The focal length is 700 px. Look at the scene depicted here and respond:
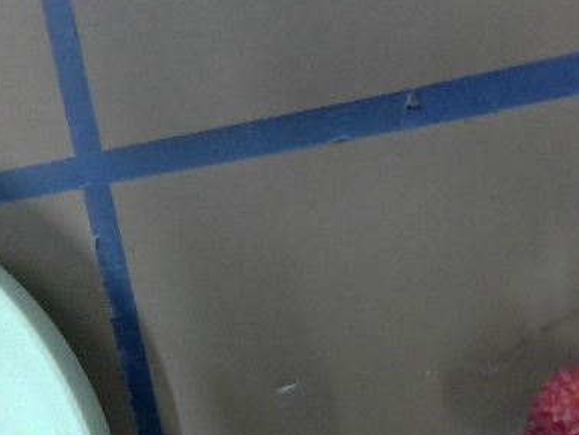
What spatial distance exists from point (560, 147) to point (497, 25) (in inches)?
1.32

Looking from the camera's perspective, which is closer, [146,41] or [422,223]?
[422,223]

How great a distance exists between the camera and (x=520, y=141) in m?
0.173

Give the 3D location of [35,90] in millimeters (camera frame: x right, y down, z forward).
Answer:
(-75, -38, 222)

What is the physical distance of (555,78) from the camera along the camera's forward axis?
6.62 inches

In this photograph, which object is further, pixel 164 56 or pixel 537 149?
pixel 164 56

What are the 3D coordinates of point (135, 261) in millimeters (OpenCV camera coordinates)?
(-46, 13, 217)

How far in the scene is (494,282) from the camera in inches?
7.04

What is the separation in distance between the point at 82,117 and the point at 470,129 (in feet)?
0.374

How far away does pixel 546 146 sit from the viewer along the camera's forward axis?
170mm

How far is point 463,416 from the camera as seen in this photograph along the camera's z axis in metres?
0.186

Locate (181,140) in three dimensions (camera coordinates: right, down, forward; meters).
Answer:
(-0.031, -0.022, 0.207)

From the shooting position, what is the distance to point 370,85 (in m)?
0.185

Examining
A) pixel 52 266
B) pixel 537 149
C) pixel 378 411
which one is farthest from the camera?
pixel 52 266

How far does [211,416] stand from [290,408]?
0.026 m

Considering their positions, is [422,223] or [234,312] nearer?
[422,223]

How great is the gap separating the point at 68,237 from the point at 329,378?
9.2 cm

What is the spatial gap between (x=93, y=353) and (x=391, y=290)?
0.100 meters

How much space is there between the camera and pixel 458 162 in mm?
179

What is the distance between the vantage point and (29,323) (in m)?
0.200

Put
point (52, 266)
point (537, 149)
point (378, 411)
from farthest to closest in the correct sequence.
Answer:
point (52, 266)
point (378, 411)
point (537, 149)

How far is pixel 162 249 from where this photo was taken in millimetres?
213

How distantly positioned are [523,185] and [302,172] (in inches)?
2.33
